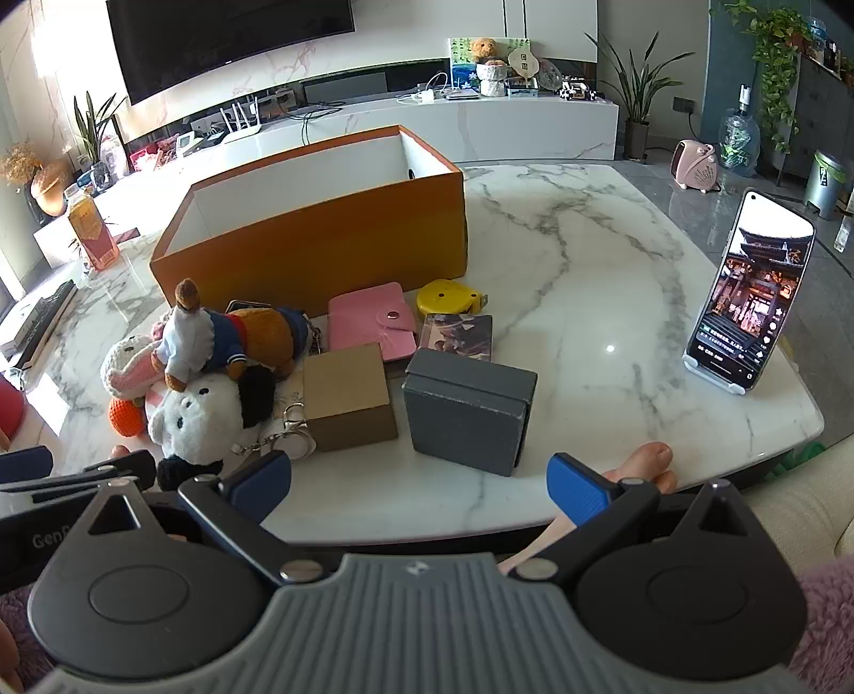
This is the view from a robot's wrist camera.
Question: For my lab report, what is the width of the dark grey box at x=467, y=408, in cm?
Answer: approximately 7.0 centimeters

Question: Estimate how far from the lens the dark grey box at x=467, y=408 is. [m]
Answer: approximately 0.214 meters

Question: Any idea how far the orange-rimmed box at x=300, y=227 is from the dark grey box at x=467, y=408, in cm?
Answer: approximately 21.9 centimeters

